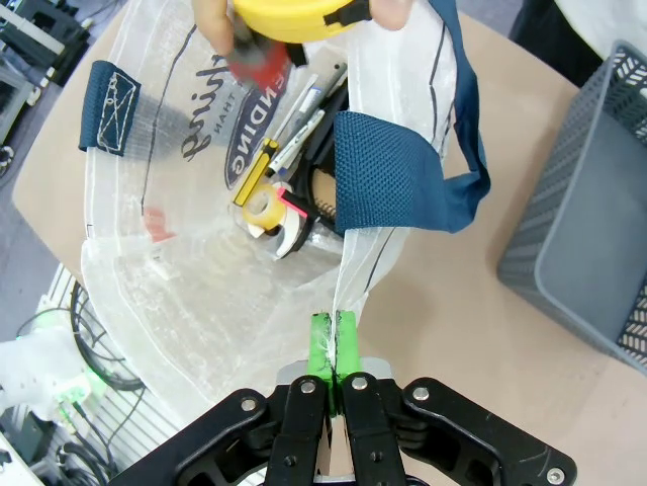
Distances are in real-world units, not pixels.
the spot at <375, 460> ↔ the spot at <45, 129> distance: 680 mm
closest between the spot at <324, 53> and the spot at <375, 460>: the spot at <375, 460>
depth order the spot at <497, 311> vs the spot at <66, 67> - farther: the spot at <66, 67>
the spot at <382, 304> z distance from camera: 394 mm
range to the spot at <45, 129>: 473 mm
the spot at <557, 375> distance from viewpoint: 364 mm
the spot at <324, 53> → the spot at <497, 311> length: 356 mm
